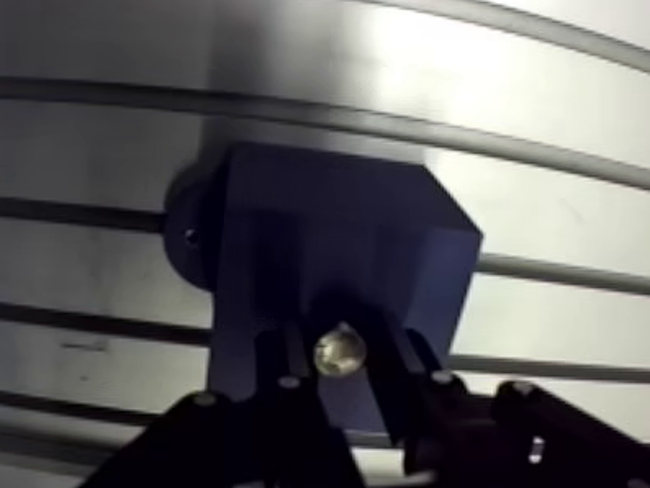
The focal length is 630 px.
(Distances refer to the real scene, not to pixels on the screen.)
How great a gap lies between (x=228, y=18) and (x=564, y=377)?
0.747 ft

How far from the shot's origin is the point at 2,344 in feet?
0.834

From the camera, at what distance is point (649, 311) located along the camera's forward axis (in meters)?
0.282

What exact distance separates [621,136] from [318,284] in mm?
156

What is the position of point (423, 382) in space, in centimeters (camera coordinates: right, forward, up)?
(2.3, 13.9, -3.1)

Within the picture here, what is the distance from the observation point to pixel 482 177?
24.6 cm

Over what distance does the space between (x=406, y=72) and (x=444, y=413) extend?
141 millimetres

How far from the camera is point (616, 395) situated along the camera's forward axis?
30.1 cm

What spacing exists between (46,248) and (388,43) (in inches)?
6.17

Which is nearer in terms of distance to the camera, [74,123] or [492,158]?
[74,123]

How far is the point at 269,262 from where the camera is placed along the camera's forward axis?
173 mm

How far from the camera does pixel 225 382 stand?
0.186 meters

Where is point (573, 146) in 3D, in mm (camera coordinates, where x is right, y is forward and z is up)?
(104, 244, 40)

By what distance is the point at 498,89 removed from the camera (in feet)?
0.760

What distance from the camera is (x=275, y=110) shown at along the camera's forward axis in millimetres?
232

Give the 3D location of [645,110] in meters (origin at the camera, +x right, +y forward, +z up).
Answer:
(0.139, 0.241, 0.057)

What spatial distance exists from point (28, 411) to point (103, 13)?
0.191 metres

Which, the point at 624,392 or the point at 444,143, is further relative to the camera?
the point at 624,392

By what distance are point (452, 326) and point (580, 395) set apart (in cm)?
15.3

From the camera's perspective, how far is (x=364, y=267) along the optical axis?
177 mm

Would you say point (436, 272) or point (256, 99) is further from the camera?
point (256, 99)

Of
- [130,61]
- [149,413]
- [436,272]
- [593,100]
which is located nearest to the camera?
[436,272]

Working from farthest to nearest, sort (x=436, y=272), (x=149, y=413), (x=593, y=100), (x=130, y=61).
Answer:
(x=149, y=413) > (x=593, y=100) > (x=130, y=61) > (x=436, y=272)
